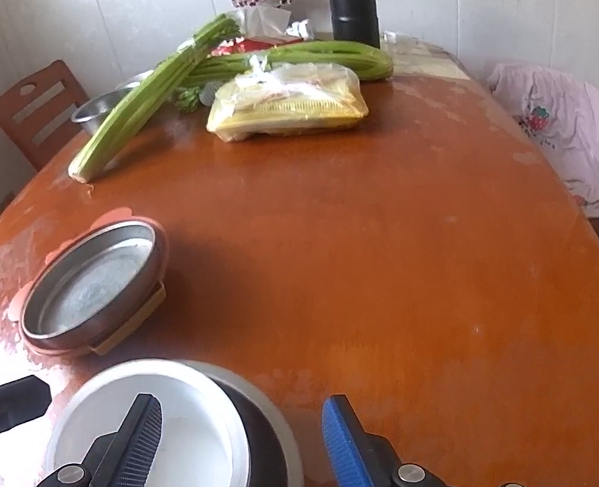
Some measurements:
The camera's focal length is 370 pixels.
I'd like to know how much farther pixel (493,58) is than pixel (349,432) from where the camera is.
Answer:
Pixel (493,58) is farther by 955mm.
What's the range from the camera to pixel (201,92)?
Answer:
Roughly 591mm.
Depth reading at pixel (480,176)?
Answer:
I'd estimate 398mm.
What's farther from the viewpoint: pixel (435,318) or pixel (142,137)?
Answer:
Pixel (142,137).
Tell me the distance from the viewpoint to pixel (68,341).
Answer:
212mm, roughly.
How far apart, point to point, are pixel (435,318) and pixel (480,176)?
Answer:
Estimated: 228mm.
